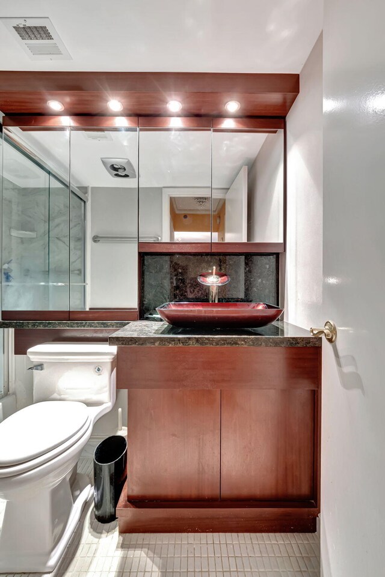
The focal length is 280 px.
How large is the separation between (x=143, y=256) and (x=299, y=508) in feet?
5.40

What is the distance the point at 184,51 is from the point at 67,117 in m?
0.85

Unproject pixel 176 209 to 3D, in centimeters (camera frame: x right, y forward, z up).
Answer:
(-10, 180, 51)

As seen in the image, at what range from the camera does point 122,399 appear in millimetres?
2037

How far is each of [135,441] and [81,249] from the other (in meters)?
1.22

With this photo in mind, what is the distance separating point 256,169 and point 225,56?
611 mm

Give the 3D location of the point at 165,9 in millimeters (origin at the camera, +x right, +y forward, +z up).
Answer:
(-115, 1191, 1200)

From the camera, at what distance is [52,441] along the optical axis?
1143 mm

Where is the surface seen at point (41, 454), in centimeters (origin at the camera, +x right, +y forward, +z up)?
(-59, 109, -65)

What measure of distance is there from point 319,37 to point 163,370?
1685 mm

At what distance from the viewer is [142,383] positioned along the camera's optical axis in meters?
1.20

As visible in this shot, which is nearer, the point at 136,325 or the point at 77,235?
the point at 136,325

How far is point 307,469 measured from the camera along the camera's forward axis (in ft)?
4.41

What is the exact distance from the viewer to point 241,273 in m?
1.91

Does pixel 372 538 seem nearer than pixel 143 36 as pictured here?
Yes

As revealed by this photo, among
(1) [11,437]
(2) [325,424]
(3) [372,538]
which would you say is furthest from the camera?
(1) [11,437]

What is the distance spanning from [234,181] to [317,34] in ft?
2.51

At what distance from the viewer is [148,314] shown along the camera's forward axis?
1.90m

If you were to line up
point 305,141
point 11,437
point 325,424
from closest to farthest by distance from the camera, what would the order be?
point 325,424 → point 11,437 → point 305,141

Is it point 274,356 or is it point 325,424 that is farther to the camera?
point 274,356

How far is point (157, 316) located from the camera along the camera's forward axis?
1.85 m

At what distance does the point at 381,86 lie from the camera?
2.06 feet

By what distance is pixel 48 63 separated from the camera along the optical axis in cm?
148
